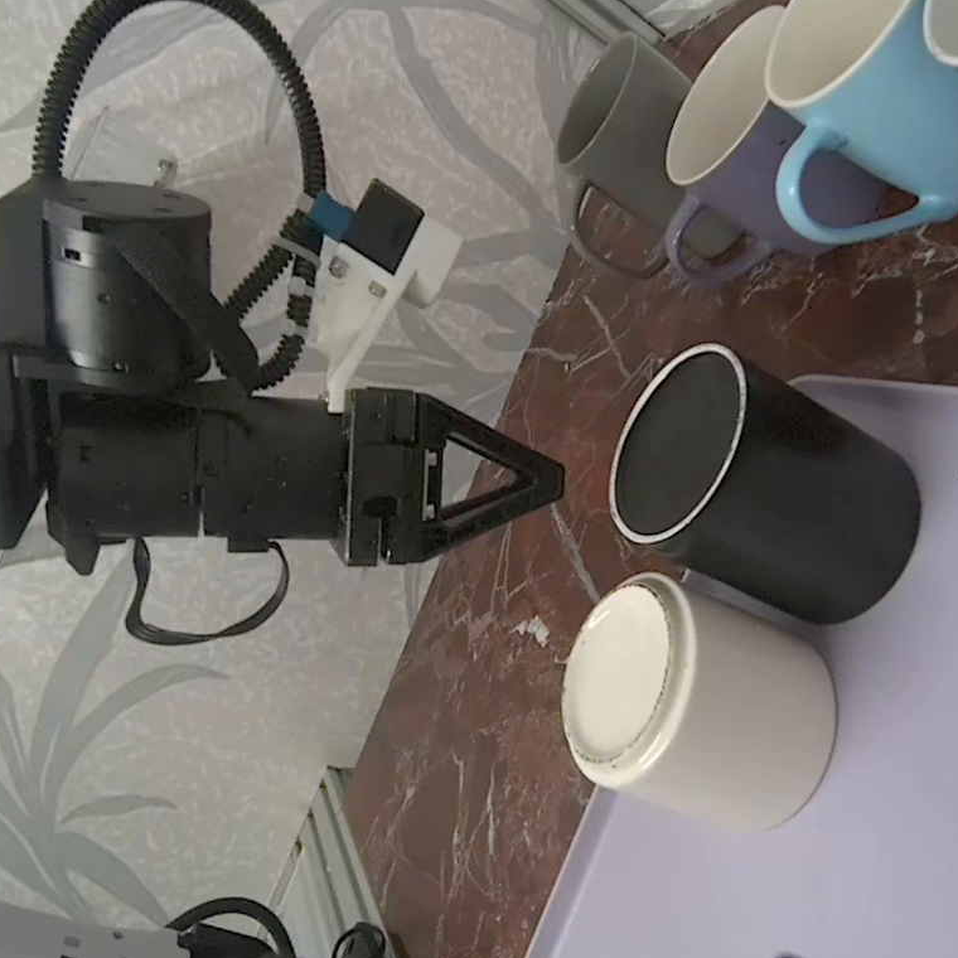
Prompt: Is the black mug at <755, 487> narrow enough for gripper fingers that max out at 0.04 metres? (yes/no)
Response: no

Prompt: Does the black mug at <755, 487> need to be pushed right or left to be horizontally centred in the photo?
Response: left

